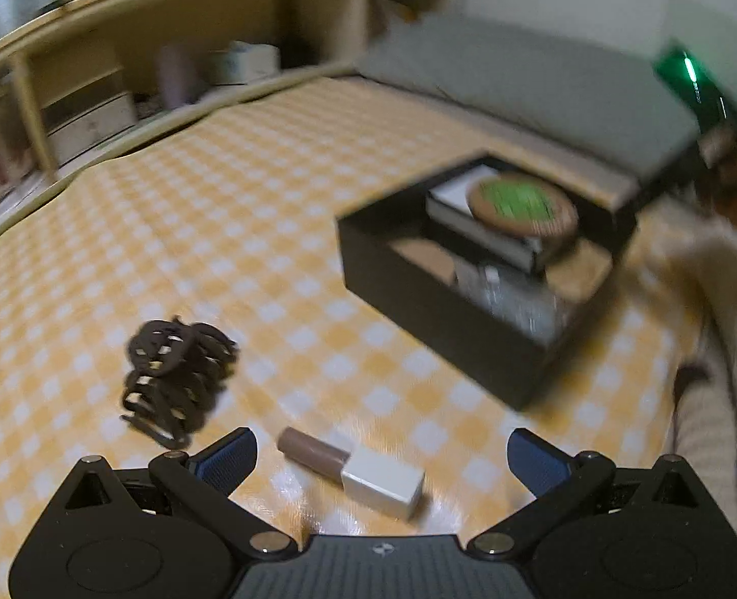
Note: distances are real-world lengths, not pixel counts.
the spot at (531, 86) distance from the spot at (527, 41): 7.1in
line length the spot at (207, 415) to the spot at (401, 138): 17.5in
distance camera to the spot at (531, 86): 21.4in
